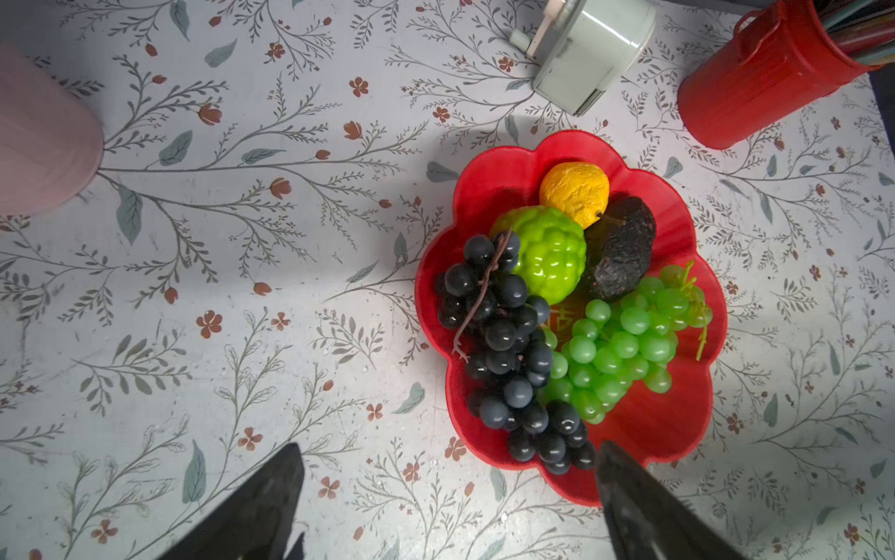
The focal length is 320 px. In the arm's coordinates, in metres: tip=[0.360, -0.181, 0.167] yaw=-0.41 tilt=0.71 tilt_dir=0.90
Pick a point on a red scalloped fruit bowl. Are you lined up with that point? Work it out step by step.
Red scalloped fruit bowl: at (657, 426)
Where the gripper would land if it went straight down: (400, 396)
Error right in the image ~ 0.198 m
Error up in the image ~ -0.023 m
Image right, in the arm's axes = (cos(yaw), sin(yaw)) = (cos(-0.41), sin(-0.41)) = (0.917, -0.399)
Image up, in the arm's axes = (-sin(yaw), cos(yaw)) = (0.399, 0.917)
Move = error right * image right + error up * image up = 0.198 * (0.917, -0.399) + (-0.023) * (0.399, 0.917) = (0.172, -0.100) m
New position = tip + move = (0.360, -0.181) + (0.172, -0.100) = (0.532, -0.281) m
Distance to move = sqrt(0.172**2 + (-0.100)**2) = 0.199 m
Lined up (within 0.02 m)? 0.199 >= 0.02, so no
